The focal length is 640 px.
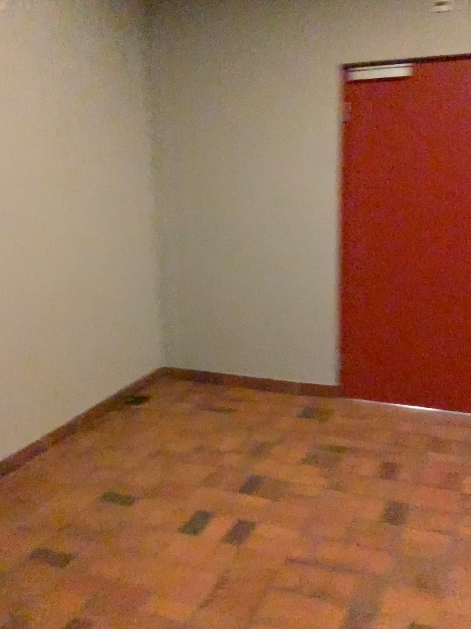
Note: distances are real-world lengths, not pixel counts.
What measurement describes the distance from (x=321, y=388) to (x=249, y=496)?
4.92ft

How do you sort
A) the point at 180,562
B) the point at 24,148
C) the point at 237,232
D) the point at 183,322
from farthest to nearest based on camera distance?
the point at 183,322 > the point at 237,232 > the point at 24,148 > the point at 180,562

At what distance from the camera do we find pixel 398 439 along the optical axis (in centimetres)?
374

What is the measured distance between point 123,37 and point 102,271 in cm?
154

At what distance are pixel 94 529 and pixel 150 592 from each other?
0.53 meters

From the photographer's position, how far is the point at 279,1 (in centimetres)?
397

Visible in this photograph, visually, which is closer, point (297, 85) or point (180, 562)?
point (180, 562)

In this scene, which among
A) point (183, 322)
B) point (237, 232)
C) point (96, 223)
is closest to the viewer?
point (96, 223)

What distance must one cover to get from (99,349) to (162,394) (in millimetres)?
586

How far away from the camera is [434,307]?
4079 millimetres

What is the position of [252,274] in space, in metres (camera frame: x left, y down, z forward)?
(-0.12, -0.28, 4.47)

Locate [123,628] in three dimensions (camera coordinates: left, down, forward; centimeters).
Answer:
(39, 110, 226)

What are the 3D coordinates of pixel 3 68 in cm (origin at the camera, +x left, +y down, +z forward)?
(117, -124, 318)

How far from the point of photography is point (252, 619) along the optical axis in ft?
7.53

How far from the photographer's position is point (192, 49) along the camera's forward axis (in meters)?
4.24

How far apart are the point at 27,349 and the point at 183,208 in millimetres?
1604

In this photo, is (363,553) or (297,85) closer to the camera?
(363,553)

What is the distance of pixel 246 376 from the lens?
4.69 m

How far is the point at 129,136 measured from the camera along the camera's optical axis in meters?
4.24

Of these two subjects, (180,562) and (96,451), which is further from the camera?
(96,451)

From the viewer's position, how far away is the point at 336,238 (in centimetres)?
419

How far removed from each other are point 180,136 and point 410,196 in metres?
1.62

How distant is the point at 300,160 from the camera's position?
4154 mm
